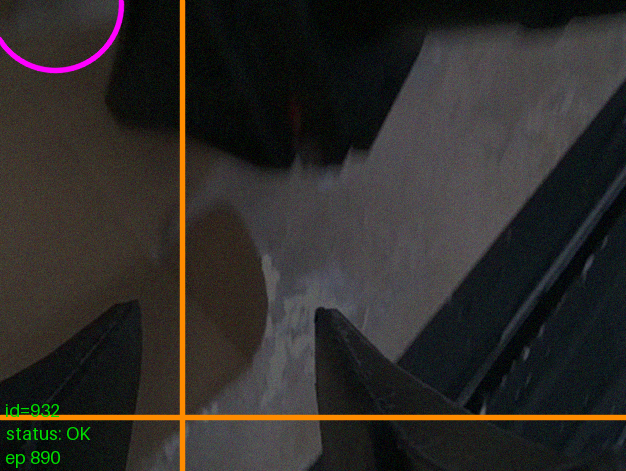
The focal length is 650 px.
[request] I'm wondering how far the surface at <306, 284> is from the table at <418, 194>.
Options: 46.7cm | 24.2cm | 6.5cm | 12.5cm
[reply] 6.5cm
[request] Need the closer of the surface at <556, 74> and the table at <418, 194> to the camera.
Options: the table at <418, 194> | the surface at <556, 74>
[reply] the table at <418, 194>
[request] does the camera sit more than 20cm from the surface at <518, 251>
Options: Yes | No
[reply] Yes
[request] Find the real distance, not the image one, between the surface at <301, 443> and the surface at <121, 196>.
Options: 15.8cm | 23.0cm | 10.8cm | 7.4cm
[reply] 10.8cm
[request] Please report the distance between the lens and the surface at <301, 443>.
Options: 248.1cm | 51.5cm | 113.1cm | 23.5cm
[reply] 23.5cm
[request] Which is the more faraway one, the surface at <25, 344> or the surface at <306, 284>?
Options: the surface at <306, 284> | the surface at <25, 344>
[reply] the surface at <306, 284>
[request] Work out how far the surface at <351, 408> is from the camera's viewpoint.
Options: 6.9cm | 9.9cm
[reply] 9.9cm
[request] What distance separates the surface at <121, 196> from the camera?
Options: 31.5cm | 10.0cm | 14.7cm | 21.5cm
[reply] 21.5cm
